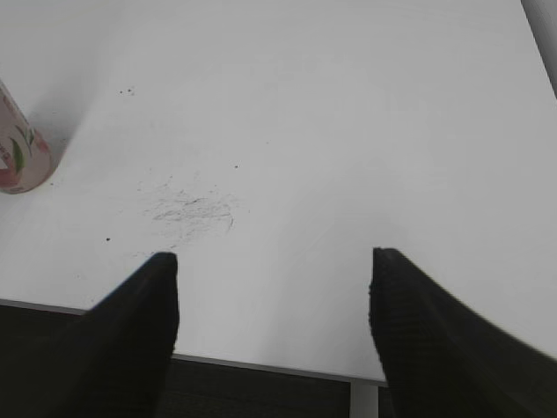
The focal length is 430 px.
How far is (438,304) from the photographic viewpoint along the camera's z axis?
8.9 centimetres

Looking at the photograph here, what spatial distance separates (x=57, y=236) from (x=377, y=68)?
15.31 inches

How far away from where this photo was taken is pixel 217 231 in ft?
1.289

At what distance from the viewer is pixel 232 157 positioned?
1.444ft

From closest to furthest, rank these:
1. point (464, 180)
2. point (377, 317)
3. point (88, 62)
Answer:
1. point (377, 317)
2. point (464, 180)
3. point (88, 62)

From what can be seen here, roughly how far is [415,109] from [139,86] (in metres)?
0.315

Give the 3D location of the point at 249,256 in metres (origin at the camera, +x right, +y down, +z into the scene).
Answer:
(-0.025, 0.041, 0.379)

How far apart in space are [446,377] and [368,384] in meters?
0.278

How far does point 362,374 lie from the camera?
0.324 meters

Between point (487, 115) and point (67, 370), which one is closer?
point (67, 370)

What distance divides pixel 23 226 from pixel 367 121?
35.3 centimetres

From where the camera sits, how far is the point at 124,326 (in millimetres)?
84

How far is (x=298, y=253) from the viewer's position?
0.379m

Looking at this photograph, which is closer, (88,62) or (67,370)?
(67,370)

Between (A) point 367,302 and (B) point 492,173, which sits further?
(B) point 492,173

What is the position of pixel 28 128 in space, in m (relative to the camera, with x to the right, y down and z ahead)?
(-0.227, -0.074, 0.394)

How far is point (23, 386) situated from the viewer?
2.53 inches

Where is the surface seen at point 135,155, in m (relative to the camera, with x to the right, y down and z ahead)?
(-0.146, -0.055, 0.443)

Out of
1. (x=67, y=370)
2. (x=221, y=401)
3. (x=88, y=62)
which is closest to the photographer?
(x=67, y=370)

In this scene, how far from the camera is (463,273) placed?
367 mm

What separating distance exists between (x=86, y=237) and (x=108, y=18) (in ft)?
1.100

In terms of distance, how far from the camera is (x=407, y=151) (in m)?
0.440

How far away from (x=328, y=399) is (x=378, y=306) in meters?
1.114
